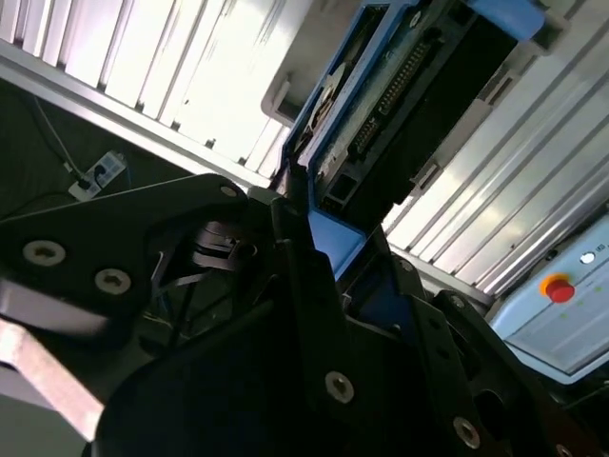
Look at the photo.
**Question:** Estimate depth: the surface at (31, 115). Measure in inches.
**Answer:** That's 47.0 inches.

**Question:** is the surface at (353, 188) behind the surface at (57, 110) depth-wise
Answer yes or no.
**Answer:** no

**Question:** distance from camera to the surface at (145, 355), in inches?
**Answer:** Somewhere near 2.6 inches.

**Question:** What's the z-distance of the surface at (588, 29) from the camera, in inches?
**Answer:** The camera is 14.3 inches from the surface at (588, 29).

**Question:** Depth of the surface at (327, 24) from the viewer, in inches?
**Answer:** 13.7 inches or so.

